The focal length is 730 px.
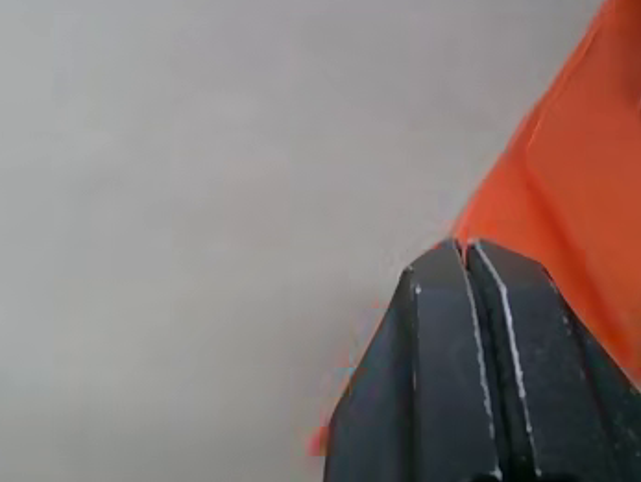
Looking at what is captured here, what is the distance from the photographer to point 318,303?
0.396 ft

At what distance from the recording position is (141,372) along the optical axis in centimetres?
11.6

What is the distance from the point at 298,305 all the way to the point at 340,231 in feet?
0.052

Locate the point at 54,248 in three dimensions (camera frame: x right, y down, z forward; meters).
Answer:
(-0.045, 0.001, 0.129)

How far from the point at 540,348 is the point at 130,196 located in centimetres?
8.9

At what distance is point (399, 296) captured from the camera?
3.00 inches

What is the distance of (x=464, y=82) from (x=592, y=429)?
9.8 centimetres

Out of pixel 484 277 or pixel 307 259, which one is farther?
pixel 307 259

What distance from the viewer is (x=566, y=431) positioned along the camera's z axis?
0.195 ft

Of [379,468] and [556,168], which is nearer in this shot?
[379,468]

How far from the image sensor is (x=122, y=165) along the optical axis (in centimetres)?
13.8

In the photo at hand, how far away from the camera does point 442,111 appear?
0.141 m

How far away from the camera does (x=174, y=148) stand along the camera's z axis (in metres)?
0.139

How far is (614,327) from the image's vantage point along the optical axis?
0.116 m

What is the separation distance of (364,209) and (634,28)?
0.076 m

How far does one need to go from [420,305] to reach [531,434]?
0.017 metres

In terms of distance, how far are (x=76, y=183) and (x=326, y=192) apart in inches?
1.76

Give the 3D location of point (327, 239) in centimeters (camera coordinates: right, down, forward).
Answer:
(0.2, 0.0, 12.8)

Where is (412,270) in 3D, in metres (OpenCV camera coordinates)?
(0.010, 0.003, 0.080)

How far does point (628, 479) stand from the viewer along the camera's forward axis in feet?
0.187
